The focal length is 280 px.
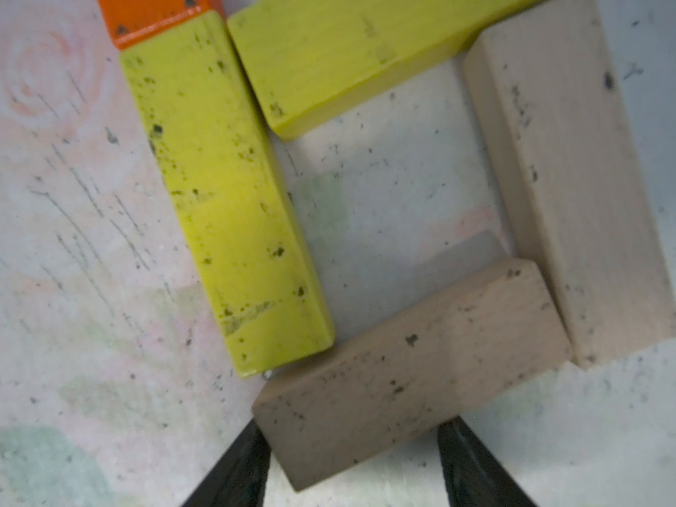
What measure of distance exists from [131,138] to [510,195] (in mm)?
121

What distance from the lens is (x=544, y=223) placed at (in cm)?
7.7

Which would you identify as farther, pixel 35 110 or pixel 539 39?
pixel 35 110

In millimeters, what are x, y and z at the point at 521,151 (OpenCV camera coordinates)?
(49, -25, 76)

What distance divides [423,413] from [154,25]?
12.4cm

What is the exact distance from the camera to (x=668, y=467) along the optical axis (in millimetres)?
89

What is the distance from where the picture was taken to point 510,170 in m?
0.080

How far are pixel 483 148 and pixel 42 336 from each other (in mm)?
160

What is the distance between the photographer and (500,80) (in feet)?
0.247

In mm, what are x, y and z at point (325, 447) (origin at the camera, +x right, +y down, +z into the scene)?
(-4, 53, 82)

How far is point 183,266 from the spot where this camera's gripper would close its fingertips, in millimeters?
74

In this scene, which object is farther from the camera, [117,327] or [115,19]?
[117,327]

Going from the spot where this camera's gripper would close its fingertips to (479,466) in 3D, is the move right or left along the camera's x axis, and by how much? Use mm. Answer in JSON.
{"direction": "right", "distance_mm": 31}

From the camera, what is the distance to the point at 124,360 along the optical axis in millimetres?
100

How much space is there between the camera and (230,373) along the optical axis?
0.098m

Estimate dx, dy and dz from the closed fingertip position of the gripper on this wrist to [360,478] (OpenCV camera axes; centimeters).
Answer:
(0.4, 1.9, 0.3)

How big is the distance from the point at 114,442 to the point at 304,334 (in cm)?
8.5

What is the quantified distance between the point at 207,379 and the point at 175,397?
0.013 metres

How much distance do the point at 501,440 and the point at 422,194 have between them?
0.266 feet

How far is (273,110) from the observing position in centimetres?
7.8

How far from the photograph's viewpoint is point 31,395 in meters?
0.104

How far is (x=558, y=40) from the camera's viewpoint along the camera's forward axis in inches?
2.90

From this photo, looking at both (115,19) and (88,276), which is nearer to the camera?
(115,19)

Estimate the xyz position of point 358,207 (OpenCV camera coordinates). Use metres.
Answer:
(0.007, -0.013, 0.090)

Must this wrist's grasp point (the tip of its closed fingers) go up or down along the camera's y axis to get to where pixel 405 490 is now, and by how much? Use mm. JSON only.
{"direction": "down", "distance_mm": 23}
